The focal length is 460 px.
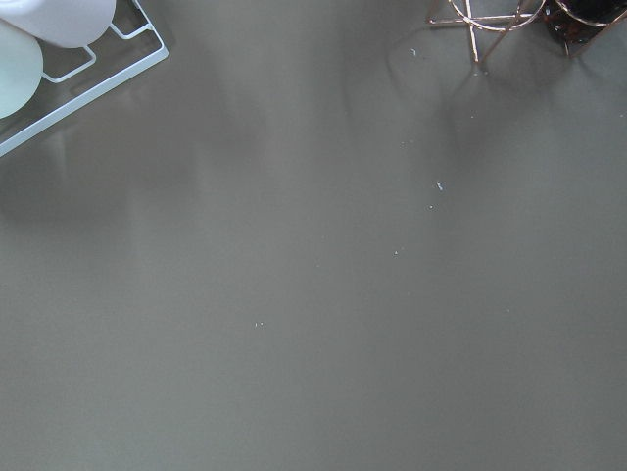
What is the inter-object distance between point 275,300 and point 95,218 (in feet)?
0.574

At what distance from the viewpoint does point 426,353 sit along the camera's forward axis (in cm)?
39.6

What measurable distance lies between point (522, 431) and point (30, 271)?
0.448 metres

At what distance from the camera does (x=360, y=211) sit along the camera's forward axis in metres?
0.407

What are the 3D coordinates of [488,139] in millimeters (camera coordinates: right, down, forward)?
(159, -90, 416)

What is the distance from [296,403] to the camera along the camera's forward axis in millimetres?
390

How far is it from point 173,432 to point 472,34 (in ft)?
1.457

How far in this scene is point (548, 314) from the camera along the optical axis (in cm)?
40.1

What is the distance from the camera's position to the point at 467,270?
0.404m

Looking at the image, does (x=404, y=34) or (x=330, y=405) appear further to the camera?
(x=404, y=34)

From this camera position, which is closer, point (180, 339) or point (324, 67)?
point (180, 339)

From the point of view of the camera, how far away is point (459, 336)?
0.398 metres

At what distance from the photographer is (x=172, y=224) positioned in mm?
403

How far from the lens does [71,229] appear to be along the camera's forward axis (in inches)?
15.77

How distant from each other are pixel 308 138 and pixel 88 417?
0.306 m

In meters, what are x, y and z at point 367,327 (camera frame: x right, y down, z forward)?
(0.047, 0.078, 0.397)

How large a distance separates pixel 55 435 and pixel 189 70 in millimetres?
338

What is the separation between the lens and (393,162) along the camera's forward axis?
1.353 feet

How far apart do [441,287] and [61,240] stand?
1.104 feet

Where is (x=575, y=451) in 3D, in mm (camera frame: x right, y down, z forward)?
(225, 184, 390)
